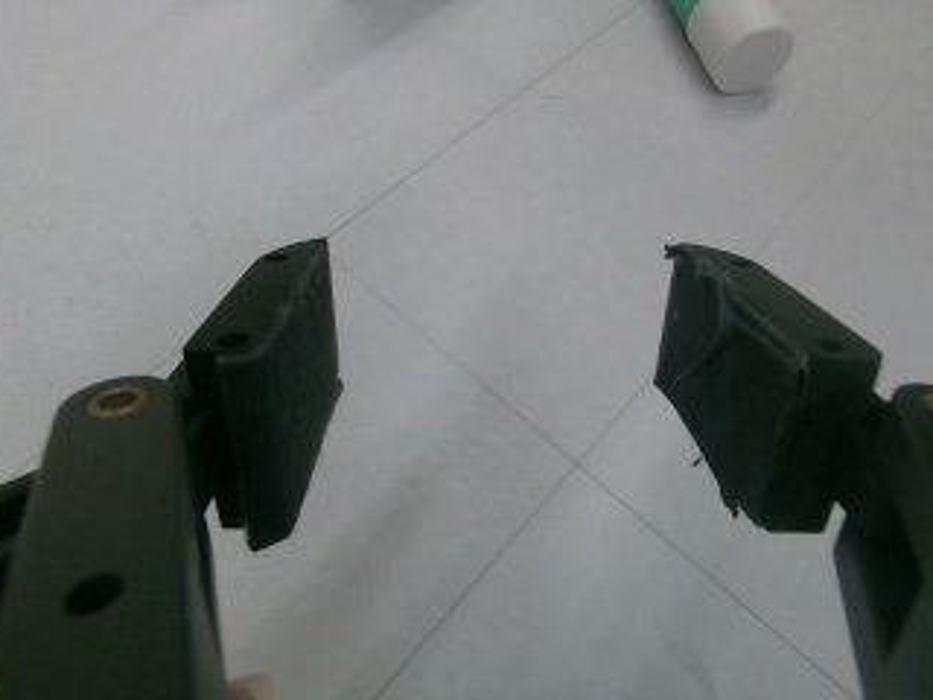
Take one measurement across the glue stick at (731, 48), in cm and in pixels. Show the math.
Physical size ~ 3.0 cm
Edges: (692, 48), (791, 48)
Size in pixels = 791 - 692 = 99 px
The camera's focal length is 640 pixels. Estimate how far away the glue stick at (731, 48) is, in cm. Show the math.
Depth = focal length * physical size / size in pixels = 640 * 3.0 / 99 = 19.4 cm
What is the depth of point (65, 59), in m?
0.21
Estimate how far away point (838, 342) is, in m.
0.08
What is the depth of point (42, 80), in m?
0.20
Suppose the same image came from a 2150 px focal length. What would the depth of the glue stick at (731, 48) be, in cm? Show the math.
Depth = focal length * physical size / size in pixels = 2150 * 3.0 / 99 = 65.2 cm
